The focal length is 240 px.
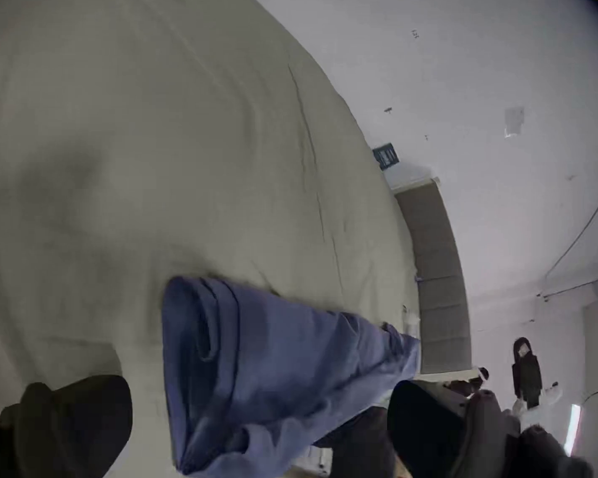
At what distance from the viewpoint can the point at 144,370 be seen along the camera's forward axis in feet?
0.288

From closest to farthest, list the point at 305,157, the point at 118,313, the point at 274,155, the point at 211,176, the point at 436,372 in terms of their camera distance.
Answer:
the point at 118,313 → the point at 211,176 → the point at 274,155 → the point at 305,157 → the point at 436,372

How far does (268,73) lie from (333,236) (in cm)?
27.5

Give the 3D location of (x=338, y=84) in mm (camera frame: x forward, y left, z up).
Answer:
(974, -207, 727)

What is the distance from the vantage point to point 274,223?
0.222 metres

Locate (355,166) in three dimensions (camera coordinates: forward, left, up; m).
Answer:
(0.627, -0.157, 0.199)

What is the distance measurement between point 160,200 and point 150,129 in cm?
5.4

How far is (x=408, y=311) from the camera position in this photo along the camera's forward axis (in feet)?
2.971

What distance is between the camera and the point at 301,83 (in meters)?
0.459

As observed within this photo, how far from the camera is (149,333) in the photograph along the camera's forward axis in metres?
0.098

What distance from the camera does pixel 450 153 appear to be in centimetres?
127.5

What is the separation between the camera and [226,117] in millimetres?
201

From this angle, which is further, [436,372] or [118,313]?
[436,372]

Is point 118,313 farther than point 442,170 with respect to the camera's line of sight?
No

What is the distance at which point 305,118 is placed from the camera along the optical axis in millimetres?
387

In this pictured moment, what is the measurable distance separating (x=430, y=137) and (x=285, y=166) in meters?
1.323

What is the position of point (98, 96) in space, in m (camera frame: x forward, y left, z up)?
(0.096, 0.119, 0.097)

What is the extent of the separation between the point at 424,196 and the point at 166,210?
61.46 inches

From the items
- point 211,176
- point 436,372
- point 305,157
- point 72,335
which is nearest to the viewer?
point 72,335

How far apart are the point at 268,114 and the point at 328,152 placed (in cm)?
18.7

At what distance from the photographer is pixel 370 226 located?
1.864ft

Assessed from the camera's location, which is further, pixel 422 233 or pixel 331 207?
pixel 422 233

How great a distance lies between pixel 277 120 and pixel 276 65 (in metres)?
0.182
